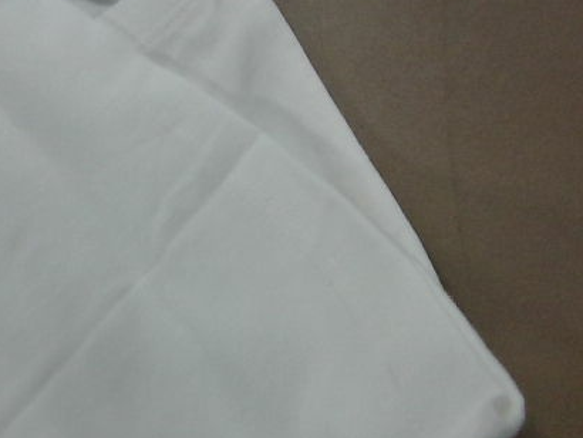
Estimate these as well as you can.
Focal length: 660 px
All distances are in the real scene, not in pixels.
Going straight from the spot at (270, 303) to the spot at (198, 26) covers 99 millimetres.
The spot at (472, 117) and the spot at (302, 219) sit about 59 millimetres from each other.
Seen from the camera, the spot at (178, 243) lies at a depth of 209 millimetres.
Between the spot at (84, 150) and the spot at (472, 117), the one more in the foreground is the spot at (472, 117).
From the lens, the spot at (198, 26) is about 223 millimetres away.
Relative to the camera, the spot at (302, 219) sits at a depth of 197 millimetres.
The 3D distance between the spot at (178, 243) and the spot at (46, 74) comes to 86 millimetres.
